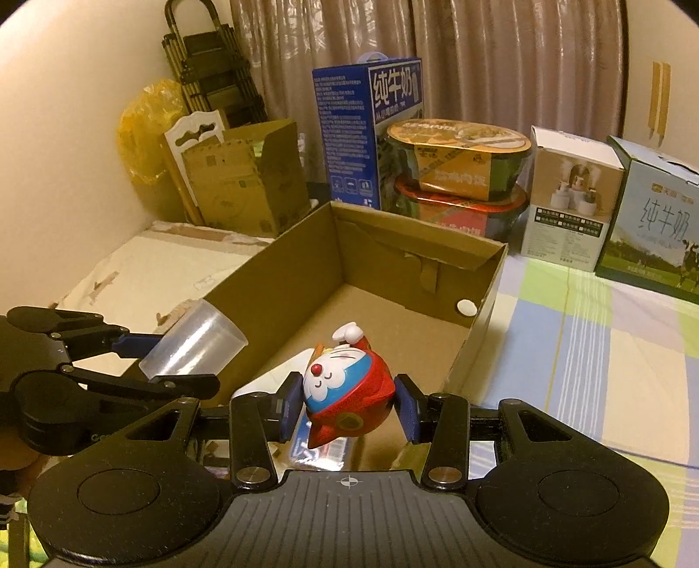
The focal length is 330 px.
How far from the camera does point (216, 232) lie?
1.195 m

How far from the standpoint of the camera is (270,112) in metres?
1.638

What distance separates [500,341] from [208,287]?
0.870 m

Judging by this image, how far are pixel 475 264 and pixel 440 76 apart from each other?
118.7 cm

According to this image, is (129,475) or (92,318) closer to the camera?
(129,475)

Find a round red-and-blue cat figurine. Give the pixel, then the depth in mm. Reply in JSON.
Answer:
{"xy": [345, 393], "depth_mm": 121}

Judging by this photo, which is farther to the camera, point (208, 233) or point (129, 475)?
point (208, 233)

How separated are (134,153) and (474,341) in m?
1.495

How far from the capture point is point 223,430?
0.281 feet

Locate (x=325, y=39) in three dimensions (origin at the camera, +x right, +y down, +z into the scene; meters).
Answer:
(-0.116, -1.235, 1.174)

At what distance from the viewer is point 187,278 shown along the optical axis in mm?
1016

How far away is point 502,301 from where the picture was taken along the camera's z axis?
401 millimetres

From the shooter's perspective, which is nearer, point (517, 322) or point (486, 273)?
point (486, 273)

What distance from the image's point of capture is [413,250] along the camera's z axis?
34.3 centimetres

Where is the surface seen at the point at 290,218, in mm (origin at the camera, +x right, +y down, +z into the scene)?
(-232, -326, 1233)

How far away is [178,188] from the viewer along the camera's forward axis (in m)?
1.179

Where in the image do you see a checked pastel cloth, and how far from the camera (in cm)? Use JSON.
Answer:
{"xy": [590, 314], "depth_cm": 35.7}

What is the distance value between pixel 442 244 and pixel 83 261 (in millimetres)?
1573

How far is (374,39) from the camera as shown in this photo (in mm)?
1092
